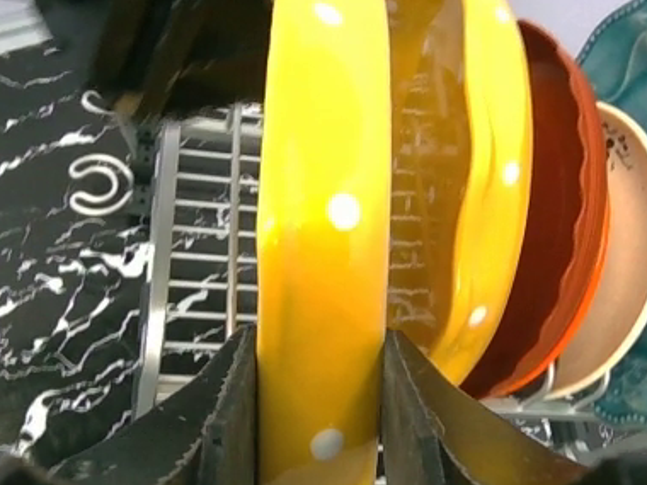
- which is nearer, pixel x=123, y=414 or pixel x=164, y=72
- Pixel x=164, y=72
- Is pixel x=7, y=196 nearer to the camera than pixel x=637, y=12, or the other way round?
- Pixel x=637, y=12
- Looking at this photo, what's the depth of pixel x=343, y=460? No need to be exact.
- 5 in
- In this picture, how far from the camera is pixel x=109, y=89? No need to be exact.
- 8 in
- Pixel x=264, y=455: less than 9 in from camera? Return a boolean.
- True
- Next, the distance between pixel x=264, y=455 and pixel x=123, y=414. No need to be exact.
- 15 in
